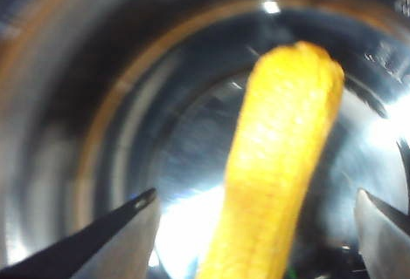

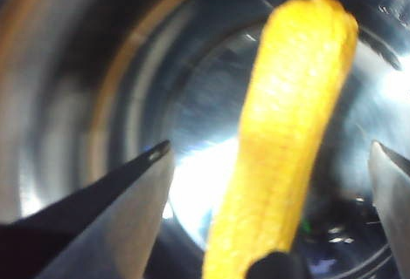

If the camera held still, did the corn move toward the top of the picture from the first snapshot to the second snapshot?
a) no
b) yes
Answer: b
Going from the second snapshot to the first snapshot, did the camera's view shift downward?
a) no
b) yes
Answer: a
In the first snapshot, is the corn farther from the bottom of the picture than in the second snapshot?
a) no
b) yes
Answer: a
